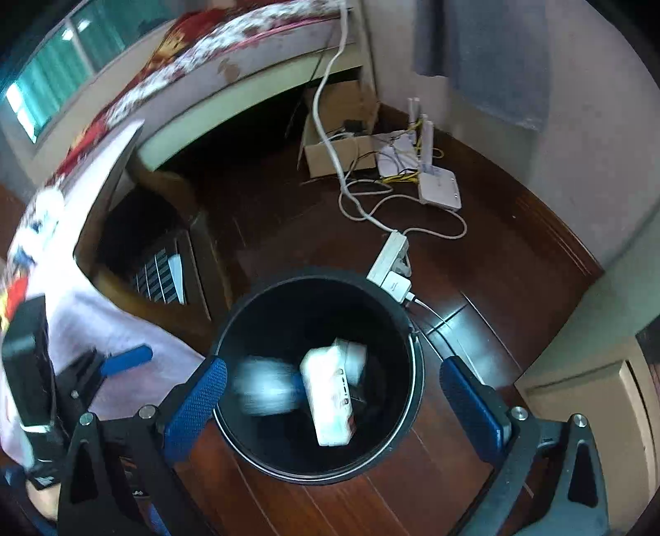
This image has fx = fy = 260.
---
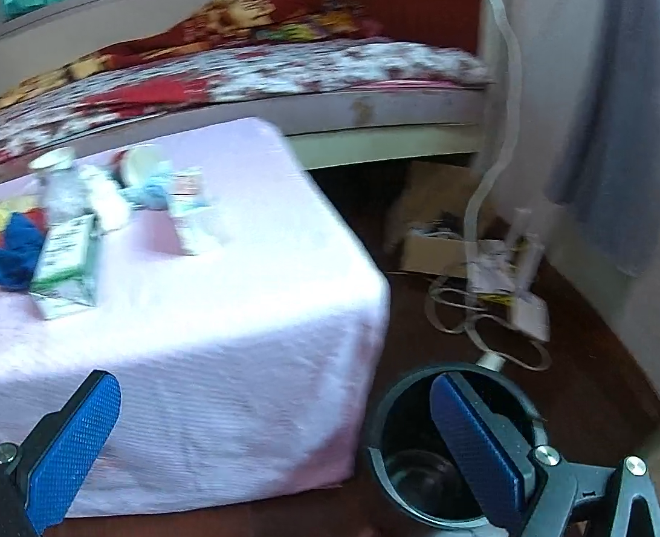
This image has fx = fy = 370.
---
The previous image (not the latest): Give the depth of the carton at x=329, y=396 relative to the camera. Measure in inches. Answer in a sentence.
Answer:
The distance from the camera to the carton at x=329, y=396 is 12.6 in.
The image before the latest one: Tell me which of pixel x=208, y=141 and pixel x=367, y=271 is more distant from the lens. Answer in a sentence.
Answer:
From the camera's viewpoint, the farther of pixel x=208, y=141 and pixel x=367, y=271 is pixel x=208, y=141.
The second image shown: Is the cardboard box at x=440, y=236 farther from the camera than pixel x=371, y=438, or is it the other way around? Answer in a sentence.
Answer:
In terms of distance to the camera, between the cardboard box at x=440, y=236 and pixel x=371, y=438 the larger belongs to the cardboard box at x=440, y=236.
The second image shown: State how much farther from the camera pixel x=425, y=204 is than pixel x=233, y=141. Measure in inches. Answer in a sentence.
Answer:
The camera's distance to pixel x=425, y=204 is greater than its distance to pixel x=233, y=141 by 21.1 in.
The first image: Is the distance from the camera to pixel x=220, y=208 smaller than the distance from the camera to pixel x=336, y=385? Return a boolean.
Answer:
false
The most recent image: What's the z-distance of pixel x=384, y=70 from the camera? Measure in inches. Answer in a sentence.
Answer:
The camera's distance to pixel x=384, y=70 comes out to 32.8 in.
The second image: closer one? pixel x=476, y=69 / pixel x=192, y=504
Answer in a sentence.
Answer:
Looking at pixel x=476, y=69 and pixel x=192, y=504, what sits nearer the lens is pixel x=192, y=504.
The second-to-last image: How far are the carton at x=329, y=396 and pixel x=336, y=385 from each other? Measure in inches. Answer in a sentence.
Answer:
Taking depth into account, the carton at x=329, y=396 and pixel x=336, y=385 are 0.8 in apart.
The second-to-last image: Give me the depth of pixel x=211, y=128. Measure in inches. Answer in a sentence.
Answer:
Along the camera's viewing axis, pixel x=211, y=128 is 24.1 in out.
